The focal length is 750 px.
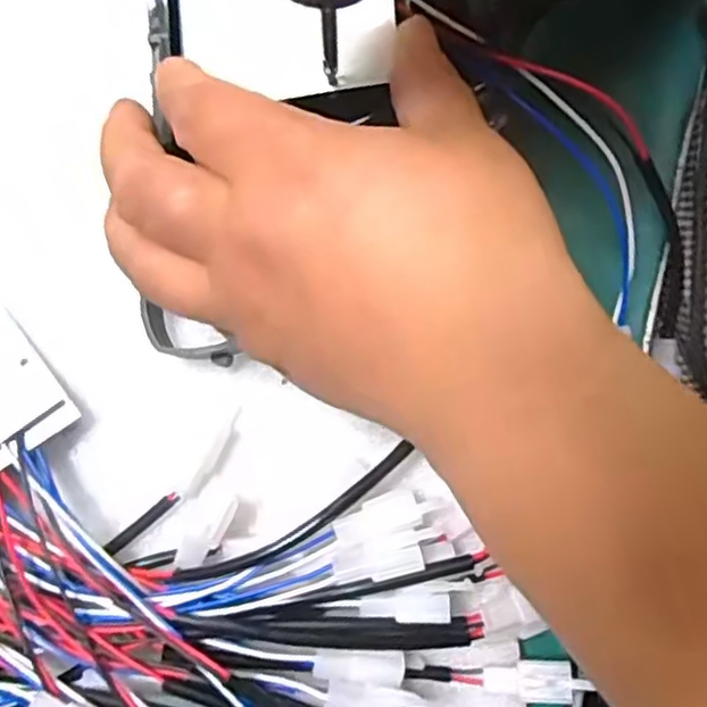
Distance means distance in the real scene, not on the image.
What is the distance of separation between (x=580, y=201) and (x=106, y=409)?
19.6cm

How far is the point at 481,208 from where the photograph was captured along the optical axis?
17.5cm

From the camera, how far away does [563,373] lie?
172mm

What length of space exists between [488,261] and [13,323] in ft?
0.630

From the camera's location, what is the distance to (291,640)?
0.811ft

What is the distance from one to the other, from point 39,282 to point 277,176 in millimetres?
144

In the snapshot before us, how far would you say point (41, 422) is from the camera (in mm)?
261

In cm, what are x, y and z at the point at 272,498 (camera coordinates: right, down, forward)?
(-2.9, 5.2, 26.8)

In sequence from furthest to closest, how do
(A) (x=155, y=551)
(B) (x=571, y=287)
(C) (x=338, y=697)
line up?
(A) (x=155, y=551)
(C) (x=338, y=697)
(B) (x=571, y=287)

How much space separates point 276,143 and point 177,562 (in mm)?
153

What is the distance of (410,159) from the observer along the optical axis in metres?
0.180

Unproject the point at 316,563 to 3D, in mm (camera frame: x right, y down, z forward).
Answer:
(-12, 70, 251)

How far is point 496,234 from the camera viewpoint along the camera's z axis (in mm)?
173

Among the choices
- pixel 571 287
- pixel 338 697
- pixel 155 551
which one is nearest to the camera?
pixel 571 287

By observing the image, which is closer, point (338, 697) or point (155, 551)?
point (338, 697)

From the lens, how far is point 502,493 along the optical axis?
0.180 metres

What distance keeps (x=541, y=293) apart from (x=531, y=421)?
30mm

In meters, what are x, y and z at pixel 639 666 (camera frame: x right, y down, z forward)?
(0.068, 0.075, 0.180)

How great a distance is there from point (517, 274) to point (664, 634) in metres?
0.089

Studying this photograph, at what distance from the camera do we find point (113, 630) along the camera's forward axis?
249 millimetres

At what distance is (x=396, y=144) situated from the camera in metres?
0.184

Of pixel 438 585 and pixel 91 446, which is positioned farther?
pixel 91 446

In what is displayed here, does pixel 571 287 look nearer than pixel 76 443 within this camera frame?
Yes
